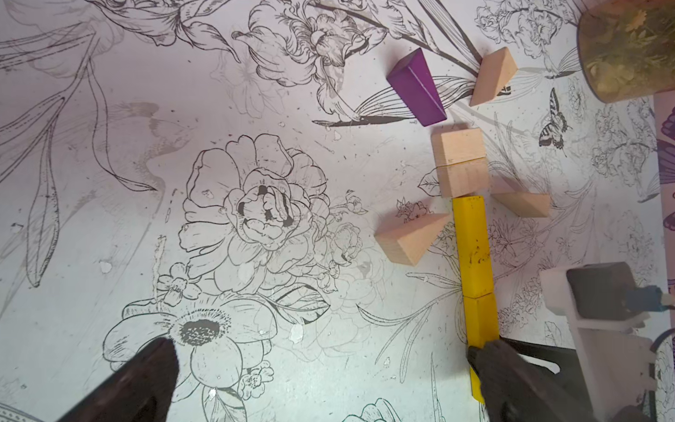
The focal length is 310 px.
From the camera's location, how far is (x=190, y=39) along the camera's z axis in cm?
19.9

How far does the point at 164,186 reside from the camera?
0.192 metres

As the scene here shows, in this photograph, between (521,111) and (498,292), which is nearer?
(498,292)

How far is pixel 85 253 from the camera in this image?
0.173m

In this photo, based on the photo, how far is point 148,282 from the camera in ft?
0.616

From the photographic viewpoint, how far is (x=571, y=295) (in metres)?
0.227

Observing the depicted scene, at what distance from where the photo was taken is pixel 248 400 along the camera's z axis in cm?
21.7

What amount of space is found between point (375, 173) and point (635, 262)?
529 millimetres

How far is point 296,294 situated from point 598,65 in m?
0.543

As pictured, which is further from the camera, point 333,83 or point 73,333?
point 333,83

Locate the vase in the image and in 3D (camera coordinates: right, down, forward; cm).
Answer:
(663, 32), at (41.8, -21.5, 39.4)

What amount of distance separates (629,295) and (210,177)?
0.296 m

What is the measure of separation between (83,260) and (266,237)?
103 millimetres

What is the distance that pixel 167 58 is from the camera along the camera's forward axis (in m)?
0.192

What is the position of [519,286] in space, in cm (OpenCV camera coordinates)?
(20.6, 7.9, 37.1)

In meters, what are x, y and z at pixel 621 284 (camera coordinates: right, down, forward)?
(0.197, 0.047, 0.229)

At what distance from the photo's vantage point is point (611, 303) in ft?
0.725

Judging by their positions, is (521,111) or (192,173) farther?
(521,111)
